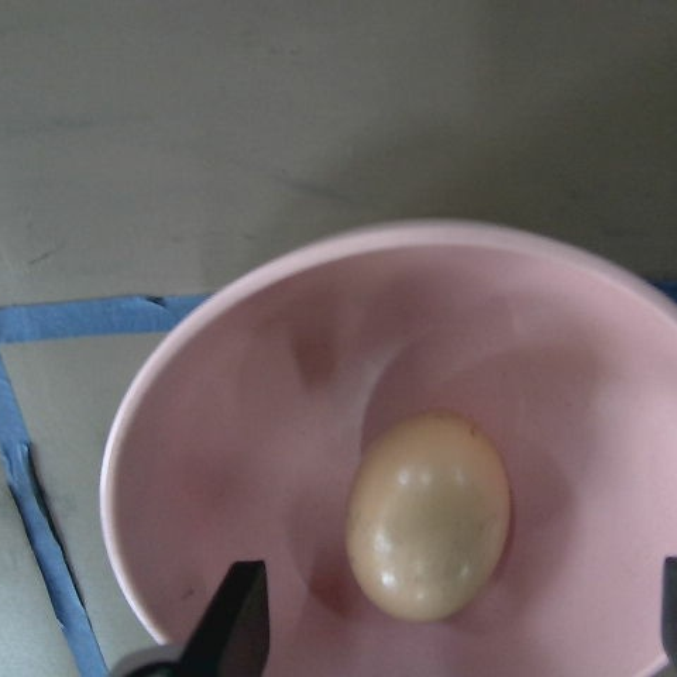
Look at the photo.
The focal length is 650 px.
The pink bowl at column 590, row 394 sits, compared with the egg at column 426, row 515, to the right in the photo.
The vertical direction in the picture that takes the egg at column 426, row 515 to the pink bowl at column 590, row 394 is up.
